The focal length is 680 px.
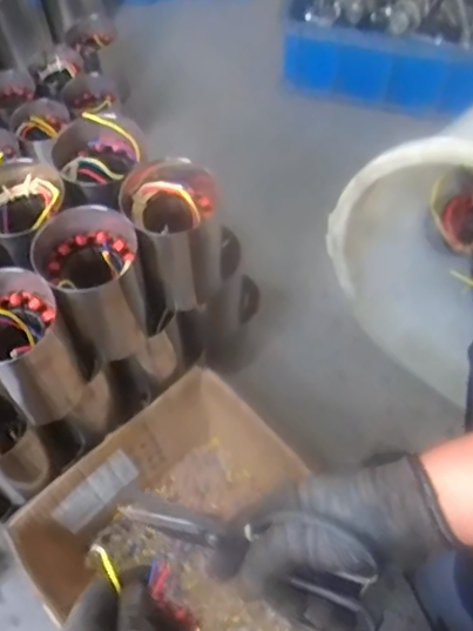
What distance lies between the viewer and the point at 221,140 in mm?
1165

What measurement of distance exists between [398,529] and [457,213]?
0.625 m

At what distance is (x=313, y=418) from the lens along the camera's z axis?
2.907 feet

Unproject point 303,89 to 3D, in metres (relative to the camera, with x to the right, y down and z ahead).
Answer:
(0.116, -0.388, 1.172)

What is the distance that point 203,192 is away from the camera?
657mm

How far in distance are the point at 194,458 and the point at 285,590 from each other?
42.1 cm

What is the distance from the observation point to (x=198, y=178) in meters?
0.648

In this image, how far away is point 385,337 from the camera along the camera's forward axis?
908mm

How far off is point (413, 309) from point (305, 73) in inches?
19.17

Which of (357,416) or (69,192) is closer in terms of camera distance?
(69,192)

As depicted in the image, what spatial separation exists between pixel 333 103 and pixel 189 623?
0.878 m

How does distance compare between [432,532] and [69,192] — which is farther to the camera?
[69,192]

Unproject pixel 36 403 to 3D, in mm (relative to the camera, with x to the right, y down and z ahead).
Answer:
(-186, 82, 634)

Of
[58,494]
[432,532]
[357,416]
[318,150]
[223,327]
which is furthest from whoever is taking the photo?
[318,150]

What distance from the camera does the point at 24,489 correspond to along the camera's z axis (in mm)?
715

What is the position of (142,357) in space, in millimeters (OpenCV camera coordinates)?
(-103, 46, 745)

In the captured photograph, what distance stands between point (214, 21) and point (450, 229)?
674 mm

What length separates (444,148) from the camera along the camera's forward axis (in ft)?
2.144

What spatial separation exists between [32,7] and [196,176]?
28.99 inches

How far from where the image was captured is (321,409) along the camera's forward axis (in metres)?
0.889

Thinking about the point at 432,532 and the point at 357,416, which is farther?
the point at 357,416

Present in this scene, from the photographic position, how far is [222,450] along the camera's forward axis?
86.7 cm

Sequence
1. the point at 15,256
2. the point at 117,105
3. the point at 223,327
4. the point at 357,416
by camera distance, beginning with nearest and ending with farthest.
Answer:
the point at 15,256 → the point at 223,327 → the point at 357,416 → the point at 117,105
